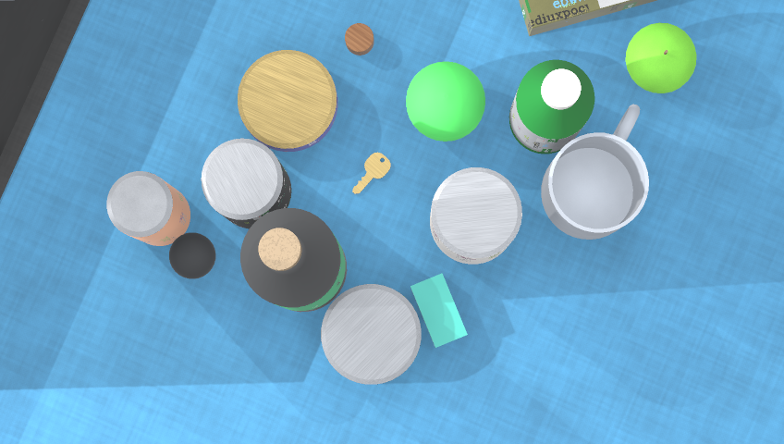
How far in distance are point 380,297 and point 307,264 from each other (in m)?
0.205

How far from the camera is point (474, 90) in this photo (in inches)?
64.88

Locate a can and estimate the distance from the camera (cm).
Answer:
(475, 215), 158.7 cm

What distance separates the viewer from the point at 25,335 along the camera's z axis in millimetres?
1695

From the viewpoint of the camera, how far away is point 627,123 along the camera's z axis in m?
1.619

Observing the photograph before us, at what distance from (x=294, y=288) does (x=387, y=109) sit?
27.8cm

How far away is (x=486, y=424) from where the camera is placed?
1.685 m

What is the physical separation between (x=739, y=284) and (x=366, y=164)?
1.107ft

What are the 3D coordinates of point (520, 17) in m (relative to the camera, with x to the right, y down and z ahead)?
(0.112, -0.178, 1.709)

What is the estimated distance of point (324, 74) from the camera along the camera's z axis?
1672mm

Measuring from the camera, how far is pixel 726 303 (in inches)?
66.54

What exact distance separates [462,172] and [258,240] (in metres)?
0.201

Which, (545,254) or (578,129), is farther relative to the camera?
(545,254)

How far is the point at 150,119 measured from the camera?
5.598 ft

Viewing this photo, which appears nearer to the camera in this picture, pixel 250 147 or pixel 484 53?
pixel 250 147

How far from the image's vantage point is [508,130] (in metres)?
1.702

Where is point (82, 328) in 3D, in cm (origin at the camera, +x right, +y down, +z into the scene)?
(-26.7, 9.2, 169.5)
